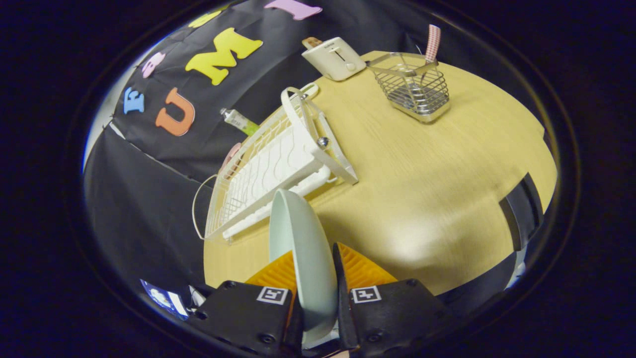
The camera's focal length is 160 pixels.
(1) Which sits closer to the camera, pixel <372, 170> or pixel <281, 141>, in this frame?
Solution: pixel <372, 170>
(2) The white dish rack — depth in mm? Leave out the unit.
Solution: 361
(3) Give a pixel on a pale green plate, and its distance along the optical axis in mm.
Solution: <302, 248>, 87 mm
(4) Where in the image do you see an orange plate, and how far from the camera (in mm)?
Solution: Orange plate not visible
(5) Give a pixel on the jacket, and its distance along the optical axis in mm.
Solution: Jacket not visible
